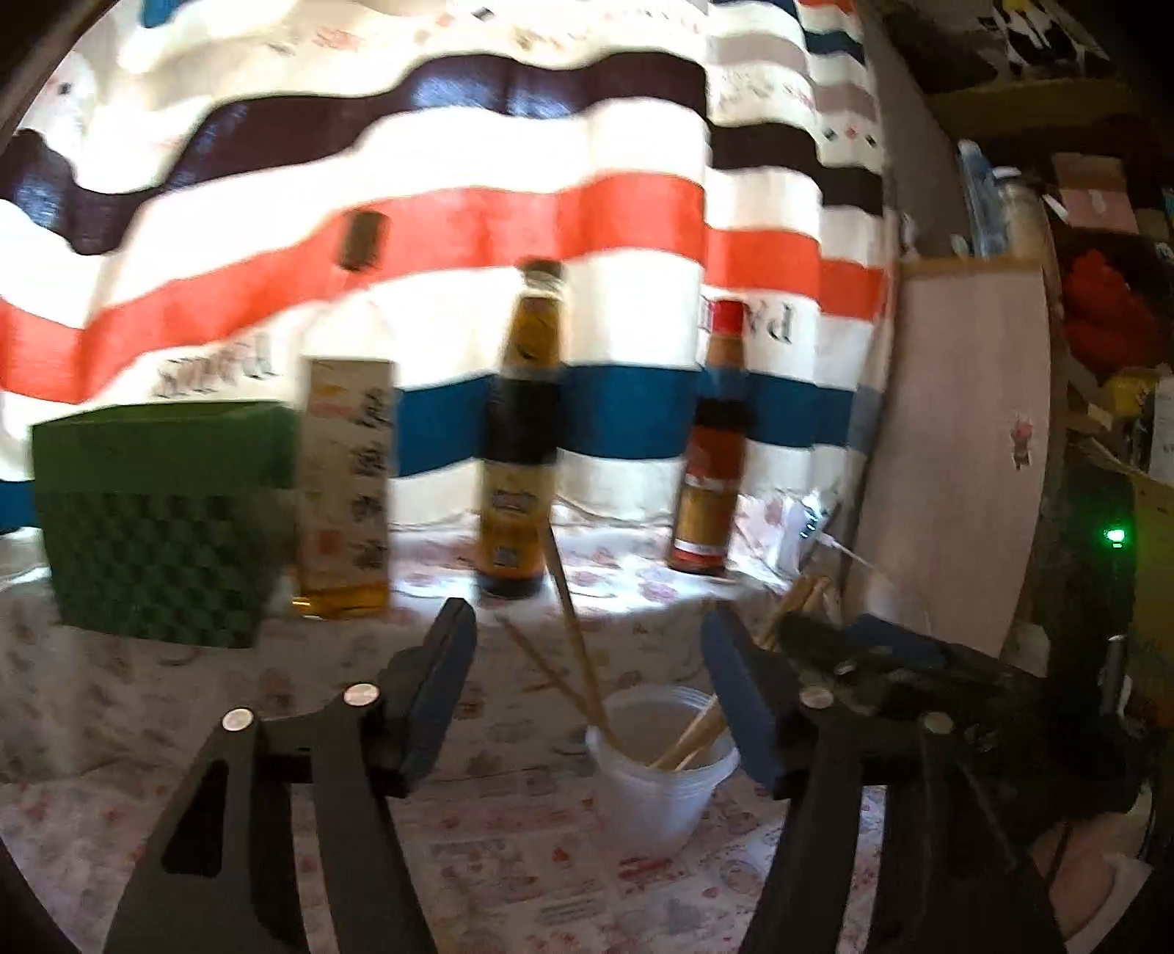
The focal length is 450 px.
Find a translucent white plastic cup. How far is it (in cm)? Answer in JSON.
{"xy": [661, 786], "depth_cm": 21.5}
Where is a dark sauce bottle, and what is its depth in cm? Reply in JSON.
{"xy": [522, 441], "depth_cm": 30.7}
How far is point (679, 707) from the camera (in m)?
0.297
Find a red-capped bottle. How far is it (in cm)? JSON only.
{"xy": [712, 441], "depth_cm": 39.1}
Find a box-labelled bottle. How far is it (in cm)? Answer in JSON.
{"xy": [345, 478], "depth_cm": 24.0}
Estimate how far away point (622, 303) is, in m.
0.282
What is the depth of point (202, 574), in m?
0.178
